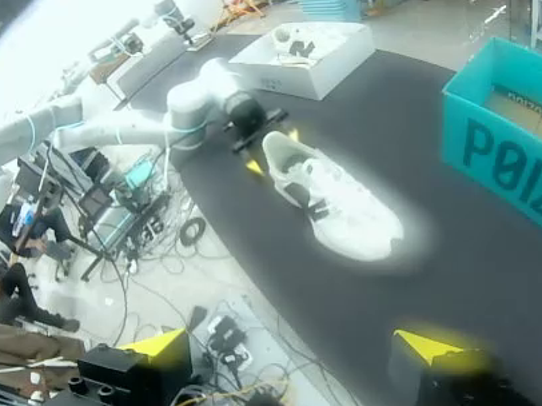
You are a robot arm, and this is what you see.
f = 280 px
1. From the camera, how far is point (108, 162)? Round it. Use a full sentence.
The camera sees point (108, 162) at a depth of 231 cm.
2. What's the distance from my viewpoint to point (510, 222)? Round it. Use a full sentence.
Point (510, 222) has a depth from the camera of 33 cm.
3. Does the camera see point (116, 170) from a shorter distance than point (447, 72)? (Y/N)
N
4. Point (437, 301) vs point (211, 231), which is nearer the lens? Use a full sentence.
Checking point (437, 301) against point (211, 231), the one with less depth is point (437, 301).
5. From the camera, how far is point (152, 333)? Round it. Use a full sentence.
Looking through the camera, point (152, 333) is about 146 cm away.
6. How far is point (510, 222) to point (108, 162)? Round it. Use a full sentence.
The segment joining point (510, 222) and point (108, 162) has a length of 278 cm.
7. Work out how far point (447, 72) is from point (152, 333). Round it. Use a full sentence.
The distance separating point (447, 72) and point (152, 333) is roughly 185 cm.
